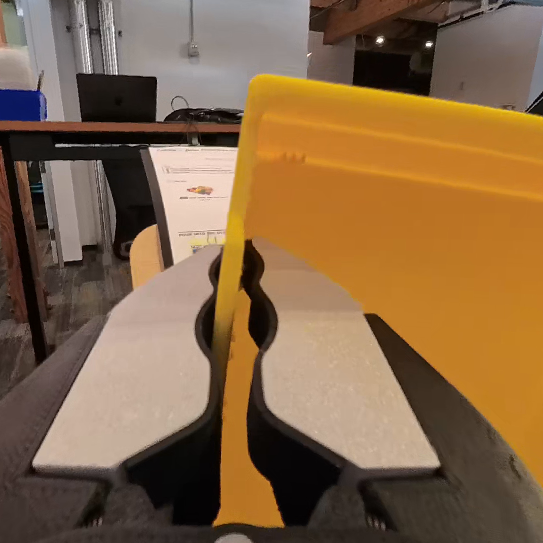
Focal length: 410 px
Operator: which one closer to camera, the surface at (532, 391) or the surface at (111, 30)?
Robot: surface at (532, 391)
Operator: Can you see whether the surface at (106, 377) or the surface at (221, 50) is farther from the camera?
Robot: surface at (221, 50)
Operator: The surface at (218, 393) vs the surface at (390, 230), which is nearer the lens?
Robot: surface at (218, 393)
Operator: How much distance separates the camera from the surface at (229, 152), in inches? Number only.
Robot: 27.6
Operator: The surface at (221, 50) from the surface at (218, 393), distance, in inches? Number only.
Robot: 196.3
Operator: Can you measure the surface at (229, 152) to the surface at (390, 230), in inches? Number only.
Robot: 21.6
